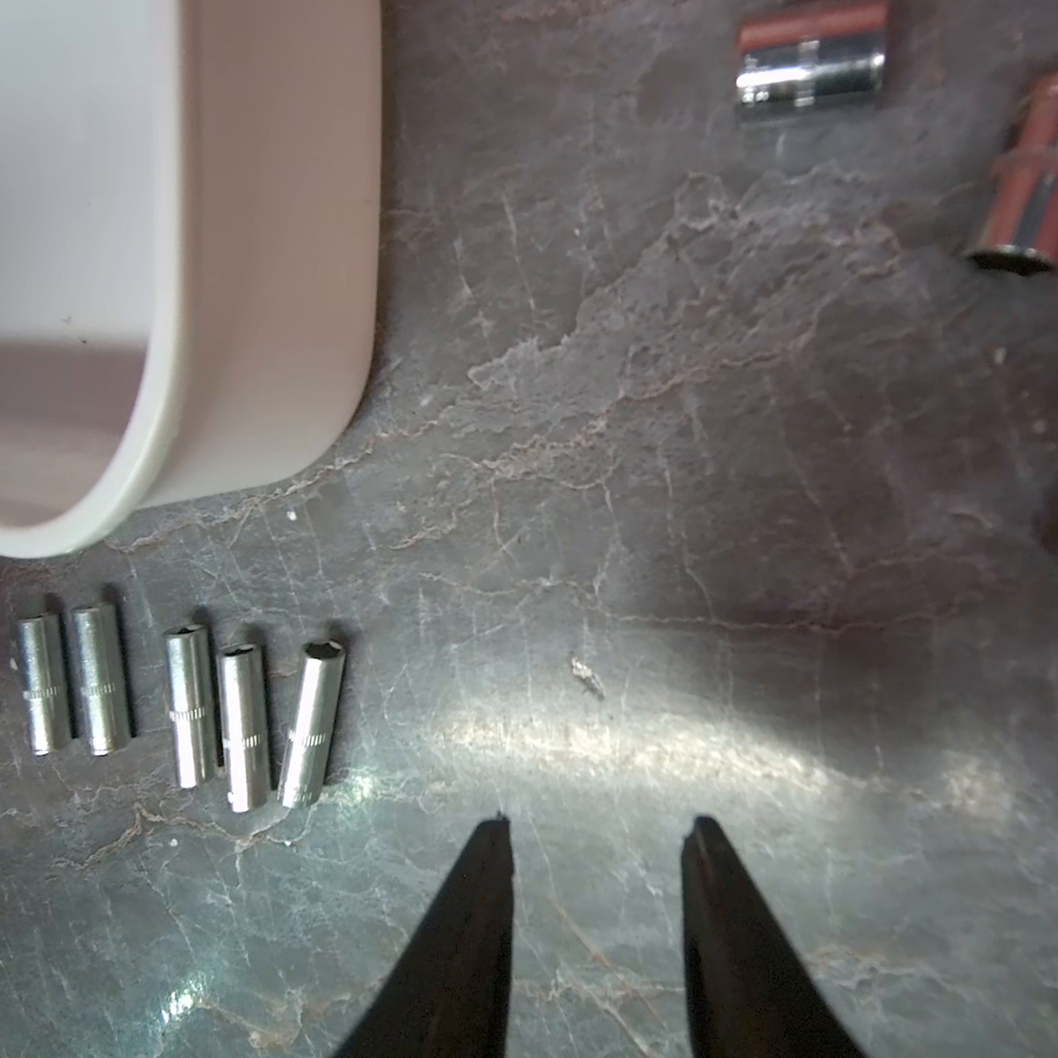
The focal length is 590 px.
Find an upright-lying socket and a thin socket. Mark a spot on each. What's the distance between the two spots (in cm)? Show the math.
Upright-lying socket: pixel (242, 659), depth ~ 17.7 cm
Thin socket: pixel (325, 655), depth ~ 16.7 cm
Gap across the image ~ 3.0 cm
Depth gap = 17.7 - 16.7 = 1.0 cm
Distance = sqrt(gap across the image**2 + depth gap**2) = sqrt(3.0**2 + 1.0**2) = 3.2 cm
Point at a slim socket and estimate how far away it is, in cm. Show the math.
Position in the image: (37, 629)
Edges: (36, 616), (53, 750)
Span in the image = sqrt((53 - 36)**2 + (750 - 616)**2) = 135 px
True span ~ 4.6 cm
Distance = focal length * true span / span in the image = 590 * 4.6 / 135 = 20.1 cm
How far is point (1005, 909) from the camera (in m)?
0.12
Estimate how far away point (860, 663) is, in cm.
12.6
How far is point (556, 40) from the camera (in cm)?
13.3
